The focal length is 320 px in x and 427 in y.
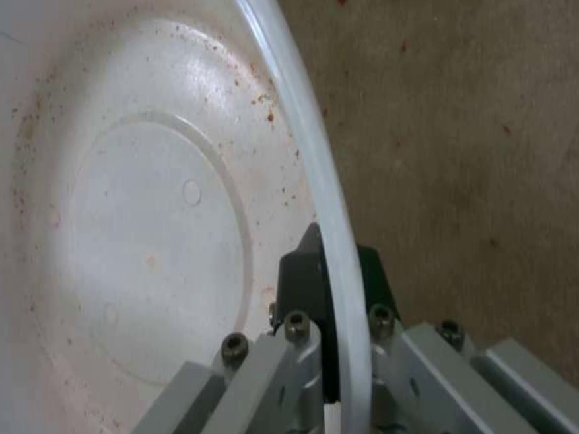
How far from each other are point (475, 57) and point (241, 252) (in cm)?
60.7

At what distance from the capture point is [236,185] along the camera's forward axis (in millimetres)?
168

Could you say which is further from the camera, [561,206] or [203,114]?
[561,206]

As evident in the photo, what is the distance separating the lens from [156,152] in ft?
0.570

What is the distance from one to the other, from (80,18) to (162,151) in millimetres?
61

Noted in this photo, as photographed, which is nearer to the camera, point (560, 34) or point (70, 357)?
point (70, 357)

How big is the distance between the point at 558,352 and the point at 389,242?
34.9cm

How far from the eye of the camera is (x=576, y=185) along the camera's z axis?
1.839ft

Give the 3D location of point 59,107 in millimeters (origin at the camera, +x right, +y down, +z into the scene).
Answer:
(-126, -45, 178)

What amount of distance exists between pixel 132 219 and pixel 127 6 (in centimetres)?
8.3

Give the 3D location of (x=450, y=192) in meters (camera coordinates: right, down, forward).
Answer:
(0.318, -0.036, 0.624)

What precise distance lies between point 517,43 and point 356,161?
0.328 meters

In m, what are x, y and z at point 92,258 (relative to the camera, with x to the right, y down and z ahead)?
(-0.116, 0.018, 0.192)

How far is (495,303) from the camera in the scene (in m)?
0.619

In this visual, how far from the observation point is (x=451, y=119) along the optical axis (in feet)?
2.007

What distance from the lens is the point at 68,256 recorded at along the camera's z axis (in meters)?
0.194

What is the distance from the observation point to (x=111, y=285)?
0.630 ft

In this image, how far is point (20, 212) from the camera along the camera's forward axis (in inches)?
7.45

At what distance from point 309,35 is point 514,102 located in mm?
408

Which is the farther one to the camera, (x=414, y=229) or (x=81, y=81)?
(x=414, y=229)

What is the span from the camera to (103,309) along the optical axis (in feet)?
0.639
